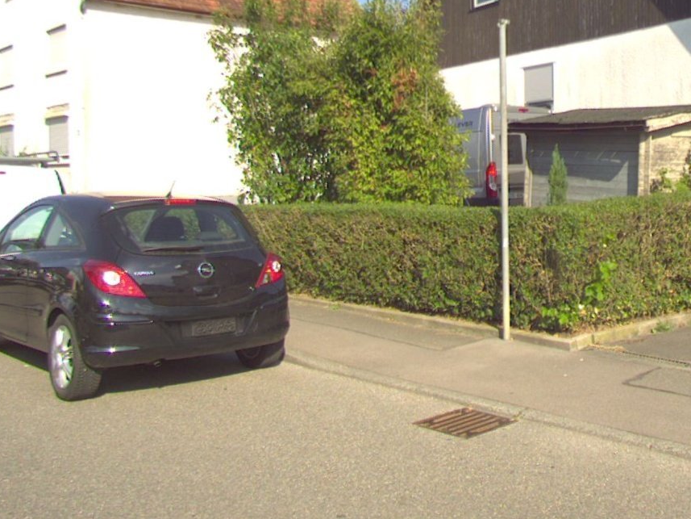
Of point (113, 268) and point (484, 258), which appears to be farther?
point (484, 258)

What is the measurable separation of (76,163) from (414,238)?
1940 cm

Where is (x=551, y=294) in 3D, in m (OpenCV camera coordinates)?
(1.86, 0.32, 7.18)

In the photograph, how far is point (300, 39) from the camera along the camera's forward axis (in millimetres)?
11465

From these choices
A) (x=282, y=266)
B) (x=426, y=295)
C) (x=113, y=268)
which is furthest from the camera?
(x=426, y=295)

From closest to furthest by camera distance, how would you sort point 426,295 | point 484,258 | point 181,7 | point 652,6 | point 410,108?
point 484,258 → point 426,295 → point 410,108 → point 652,6 → point 181,7

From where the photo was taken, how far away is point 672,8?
13.0 m

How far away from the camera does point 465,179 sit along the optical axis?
982cm

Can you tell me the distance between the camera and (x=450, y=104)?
31.7 feet

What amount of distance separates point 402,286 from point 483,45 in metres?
11.1

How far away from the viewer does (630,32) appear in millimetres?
14006

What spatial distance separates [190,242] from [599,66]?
1099 centimetres

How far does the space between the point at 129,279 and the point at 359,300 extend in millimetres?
3525

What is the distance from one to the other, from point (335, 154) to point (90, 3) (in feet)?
55.5

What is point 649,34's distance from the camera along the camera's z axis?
1360 cm

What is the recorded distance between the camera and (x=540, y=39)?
16230 millimetres

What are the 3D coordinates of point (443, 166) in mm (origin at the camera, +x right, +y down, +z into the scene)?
(1160, -1065, 9513)

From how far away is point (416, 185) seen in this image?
9.66m

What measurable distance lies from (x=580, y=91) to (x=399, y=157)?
7130 millimetres

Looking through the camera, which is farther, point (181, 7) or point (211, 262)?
point (181, 7)

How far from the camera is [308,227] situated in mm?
9702

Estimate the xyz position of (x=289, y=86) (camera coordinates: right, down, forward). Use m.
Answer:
(-0.71, -2.21, 10.71)

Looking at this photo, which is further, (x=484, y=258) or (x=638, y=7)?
(x=638, y=7)
